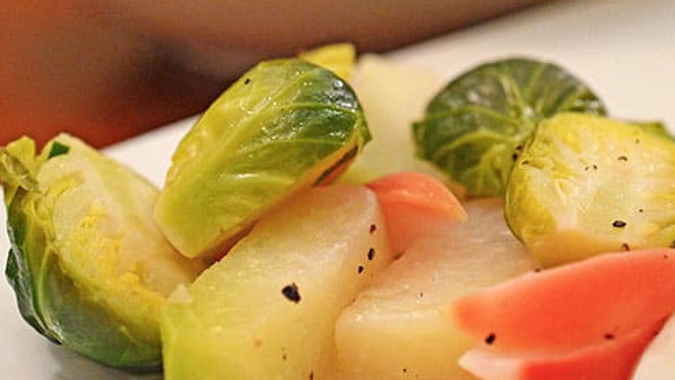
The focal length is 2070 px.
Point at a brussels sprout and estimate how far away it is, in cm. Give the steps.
Position in the image: (88, 252)
Edges: (25, 137), (148, 369)
Size in pixels = √((148 - 25)² + (369 - 137)²) = 263 px
Physical size ≈ 3.4 cm
Distance = focal length × physical size / size in pixels = 2070 × 3.4 / 263 = 26.8 cm
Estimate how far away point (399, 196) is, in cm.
28.6
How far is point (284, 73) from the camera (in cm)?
28.0
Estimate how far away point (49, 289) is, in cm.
26.4
